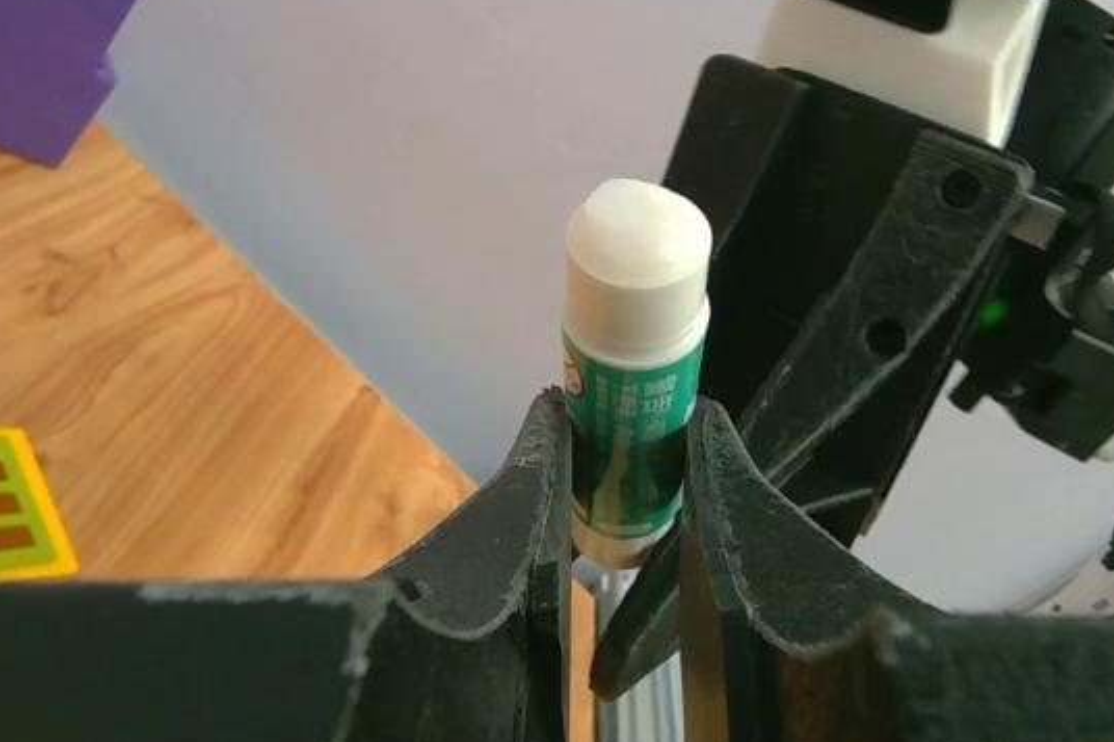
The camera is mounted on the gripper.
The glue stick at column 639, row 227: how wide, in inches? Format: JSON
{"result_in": 0.7}
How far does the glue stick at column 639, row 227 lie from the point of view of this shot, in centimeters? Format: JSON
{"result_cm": 10.6}
